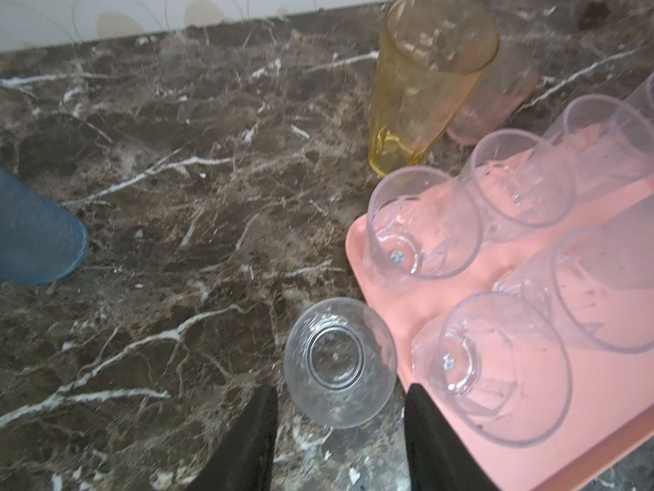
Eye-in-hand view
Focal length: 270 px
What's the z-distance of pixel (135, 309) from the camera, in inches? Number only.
10.3

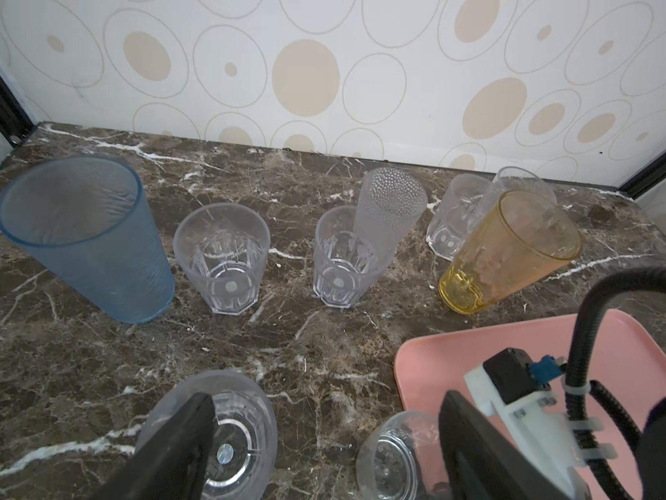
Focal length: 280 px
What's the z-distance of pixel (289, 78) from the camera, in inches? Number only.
16.9

